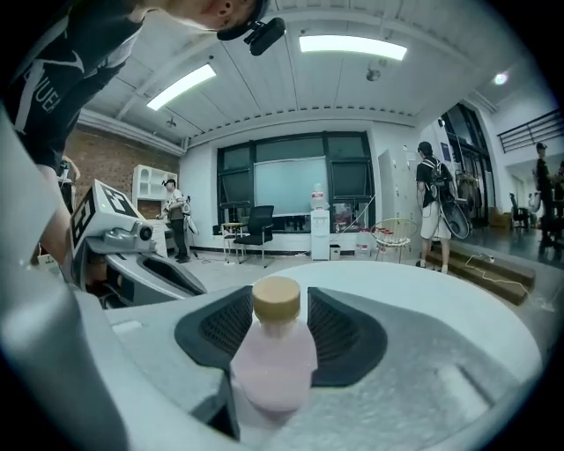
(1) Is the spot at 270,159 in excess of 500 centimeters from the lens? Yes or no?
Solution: no
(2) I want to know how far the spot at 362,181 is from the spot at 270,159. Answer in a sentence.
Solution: The distance from the spot at 362,181 to the spot at 270,159 is 201 centimeters.
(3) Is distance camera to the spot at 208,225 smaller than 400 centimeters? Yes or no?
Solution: yes
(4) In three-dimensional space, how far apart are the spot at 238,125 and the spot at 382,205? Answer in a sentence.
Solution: The Euclidean distance from the spot at 238,125 to the spot at 382,205 measures 323 centimeters.
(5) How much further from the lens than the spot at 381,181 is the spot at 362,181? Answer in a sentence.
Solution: The depth of the spot at 362,181 minus the depth of the spot at 381,181 comes out to 40 centimeters.
